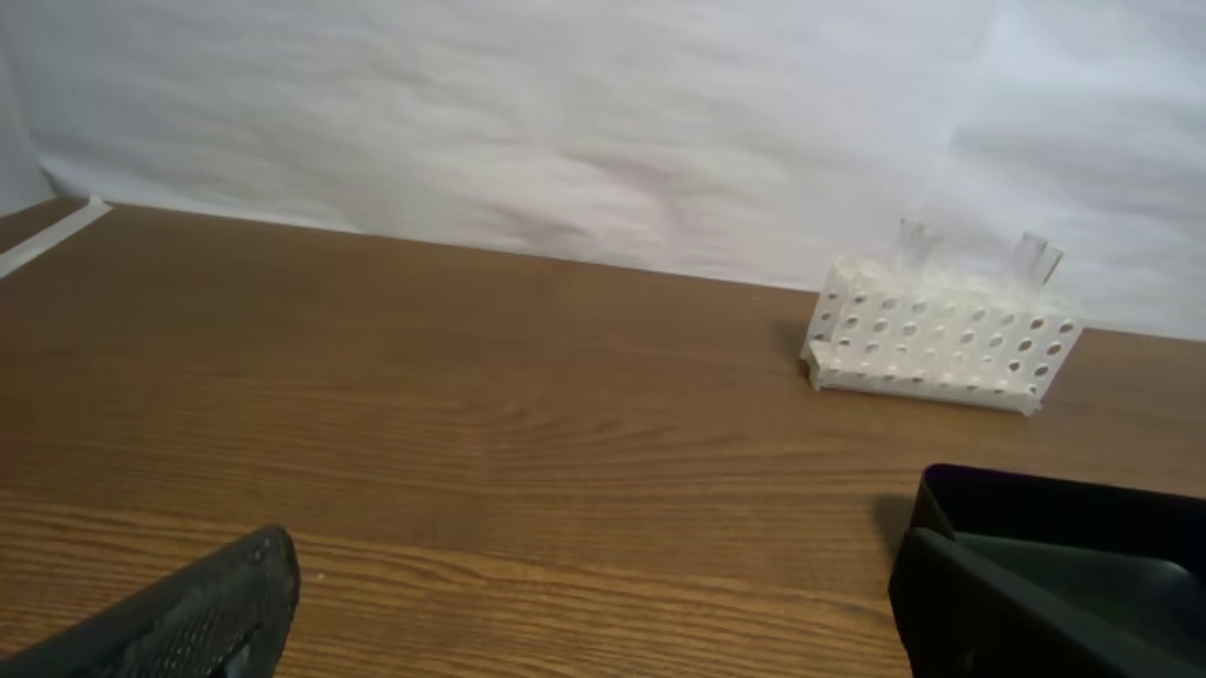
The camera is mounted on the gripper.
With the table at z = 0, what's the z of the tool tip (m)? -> 0.172
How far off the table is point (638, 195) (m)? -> 0.075
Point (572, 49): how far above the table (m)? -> 0.199
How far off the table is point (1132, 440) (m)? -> 0.000
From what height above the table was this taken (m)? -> 0.251
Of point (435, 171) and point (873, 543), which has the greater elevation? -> point (435, 171)
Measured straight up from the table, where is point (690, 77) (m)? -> 0.189
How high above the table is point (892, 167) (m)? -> 0.134
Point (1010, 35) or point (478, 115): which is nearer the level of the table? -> point (478, 115)
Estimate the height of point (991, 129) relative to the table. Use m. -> 0.179
